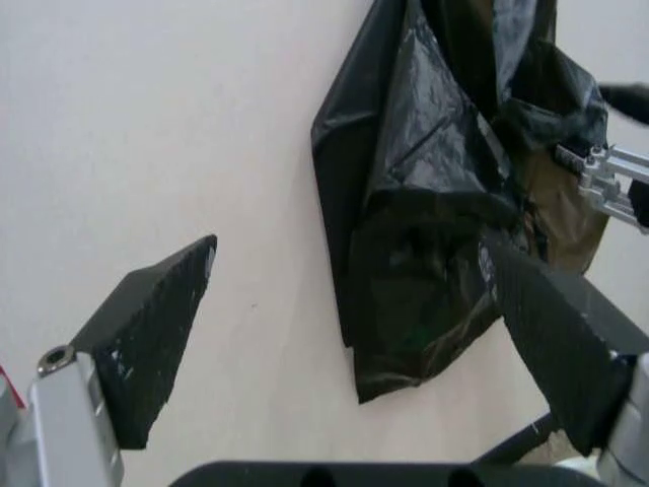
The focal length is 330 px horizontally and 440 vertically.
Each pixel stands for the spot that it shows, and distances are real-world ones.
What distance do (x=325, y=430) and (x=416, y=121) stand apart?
374 mm

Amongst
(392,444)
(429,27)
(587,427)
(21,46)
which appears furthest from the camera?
(392,444)

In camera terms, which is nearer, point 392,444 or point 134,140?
point 134,140

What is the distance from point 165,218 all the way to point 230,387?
0.631 feet

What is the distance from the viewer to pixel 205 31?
32.8 cm

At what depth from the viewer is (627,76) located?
51.9 cm

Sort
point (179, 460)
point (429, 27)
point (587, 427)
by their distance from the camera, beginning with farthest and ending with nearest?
1. point (179, 460)
2. point (429, 27)
3. point (587, 427)

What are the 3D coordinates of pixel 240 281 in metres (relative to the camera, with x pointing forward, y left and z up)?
(0.411, 0.104, -0.034)

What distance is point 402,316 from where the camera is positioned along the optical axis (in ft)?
1.45

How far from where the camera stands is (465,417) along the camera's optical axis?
24.46 inches

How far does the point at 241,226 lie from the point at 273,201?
4.4 centimetres

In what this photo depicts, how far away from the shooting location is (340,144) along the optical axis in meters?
0.38

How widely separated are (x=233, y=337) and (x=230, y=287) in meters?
0.05

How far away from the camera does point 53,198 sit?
0.33 metres

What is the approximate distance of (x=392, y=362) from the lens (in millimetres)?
470

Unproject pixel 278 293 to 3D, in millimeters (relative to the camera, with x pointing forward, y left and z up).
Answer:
(432, 59, -47)

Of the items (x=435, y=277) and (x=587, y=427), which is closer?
(x=587, y=427)

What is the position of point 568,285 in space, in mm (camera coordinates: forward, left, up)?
(89, -67, -8)

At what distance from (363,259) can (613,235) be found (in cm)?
52.8

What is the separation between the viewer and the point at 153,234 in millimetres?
365

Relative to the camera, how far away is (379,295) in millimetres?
426

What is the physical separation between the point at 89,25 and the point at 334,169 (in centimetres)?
26.0

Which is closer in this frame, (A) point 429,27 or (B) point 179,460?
(A) point 429,27
